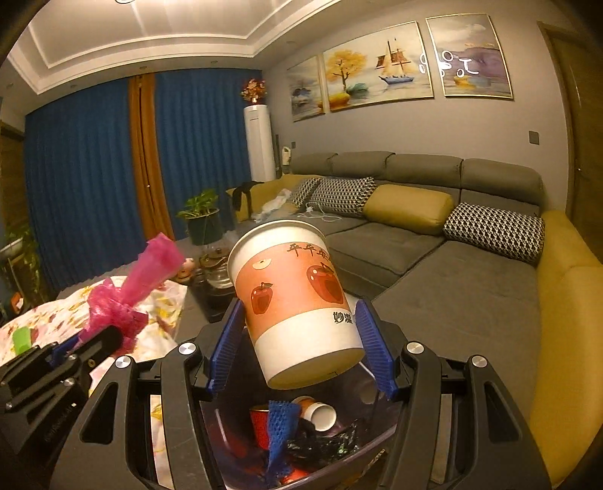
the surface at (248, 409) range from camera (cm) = 32.2
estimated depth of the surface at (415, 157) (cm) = 158.2
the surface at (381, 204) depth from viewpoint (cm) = 157.3
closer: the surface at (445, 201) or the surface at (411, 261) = surface at (411, 261)
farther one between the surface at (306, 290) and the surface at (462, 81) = surface at (462, 81)
